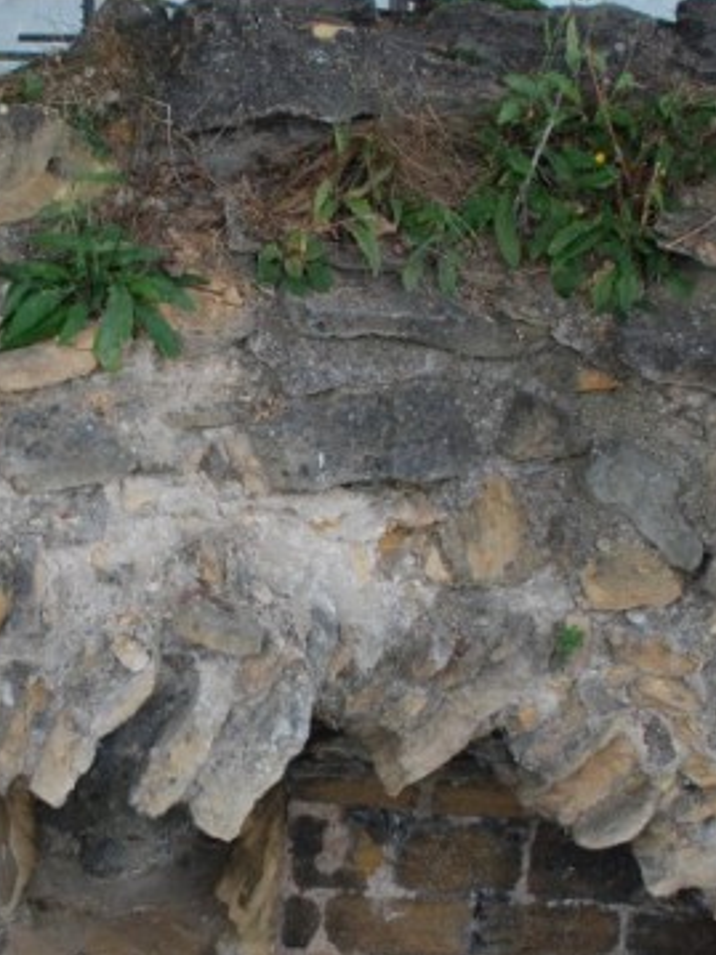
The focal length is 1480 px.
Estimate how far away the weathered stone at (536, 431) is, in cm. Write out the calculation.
Opposite edges: (496, 437), (587, 437)
Real span ≈ 16.3 cm
Span in pixels = 587 - 496 = 91 px
Distance from the camera = focal length × real span / span in pixels = 1480 × 16.3 / 91 = 265.1 cm
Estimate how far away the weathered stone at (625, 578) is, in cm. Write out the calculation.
Opposite edges: (580, 587), (682, 578)
Real span ≈ 18.7 cm
Span in pixels = √((682 - 580)² + (587 - 578)²) = 102 px
Distance from the camera = focal length × real span / span in pixels = 1480 × 18.7 / 102 = 271.3 cm
